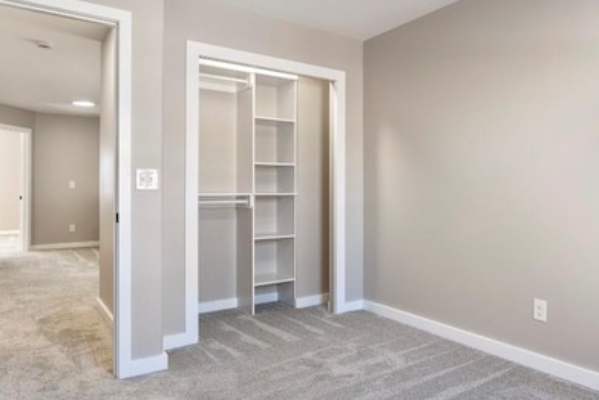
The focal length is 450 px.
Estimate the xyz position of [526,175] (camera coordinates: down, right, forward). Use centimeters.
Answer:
(-16, 145, 274)

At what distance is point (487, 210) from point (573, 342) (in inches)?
37.7

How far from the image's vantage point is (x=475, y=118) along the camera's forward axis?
121 inches

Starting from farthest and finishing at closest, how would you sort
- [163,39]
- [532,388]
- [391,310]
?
[391,310] → [163,39] → [532,388]

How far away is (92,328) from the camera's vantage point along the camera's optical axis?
3.84 meters

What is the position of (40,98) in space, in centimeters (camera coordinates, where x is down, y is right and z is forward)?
(-151, -381, 715)

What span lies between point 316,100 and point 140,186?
7.16 feet

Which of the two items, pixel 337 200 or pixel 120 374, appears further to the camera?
pixel 337 200

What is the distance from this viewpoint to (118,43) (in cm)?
277

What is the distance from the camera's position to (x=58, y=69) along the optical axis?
5300mm

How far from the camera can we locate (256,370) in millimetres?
2846

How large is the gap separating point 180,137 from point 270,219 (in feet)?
5.00

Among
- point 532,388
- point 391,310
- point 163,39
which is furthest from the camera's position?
point 391,310

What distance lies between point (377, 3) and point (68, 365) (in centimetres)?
324

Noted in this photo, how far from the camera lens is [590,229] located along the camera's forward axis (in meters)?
2.39

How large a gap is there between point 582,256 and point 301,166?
2.60 meters

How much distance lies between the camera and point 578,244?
2455 mm

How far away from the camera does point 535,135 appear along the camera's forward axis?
8.78 feet

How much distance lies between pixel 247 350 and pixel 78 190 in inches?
274

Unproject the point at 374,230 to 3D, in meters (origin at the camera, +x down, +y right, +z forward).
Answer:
(0.28, 0.70, 4.06)

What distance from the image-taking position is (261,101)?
448 centimetres

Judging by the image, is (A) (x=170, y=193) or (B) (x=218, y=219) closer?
(A) (x=170, y=193)

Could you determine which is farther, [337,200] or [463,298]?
[337,200]
